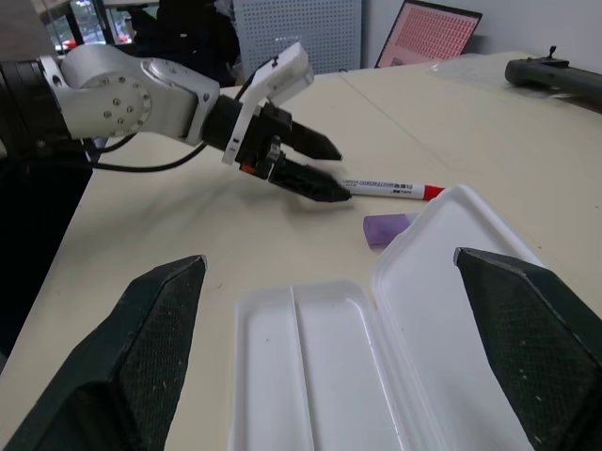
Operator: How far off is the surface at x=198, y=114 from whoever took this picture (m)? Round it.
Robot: It's roughly 0.32 meters from the lens.
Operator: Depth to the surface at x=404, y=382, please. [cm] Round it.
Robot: It's about 21 centimeters away.
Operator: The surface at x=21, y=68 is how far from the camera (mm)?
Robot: 256 millimeters, roughly.
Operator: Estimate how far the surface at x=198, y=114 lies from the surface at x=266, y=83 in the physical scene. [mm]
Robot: The distance is about 64 millimeters.
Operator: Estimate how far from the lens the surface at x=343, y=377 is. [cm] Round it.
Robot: Roughly 22 centimeters from the viewpoint.
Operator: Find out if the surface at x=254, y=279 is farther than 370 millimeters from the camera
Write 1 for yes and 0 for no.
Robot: 0
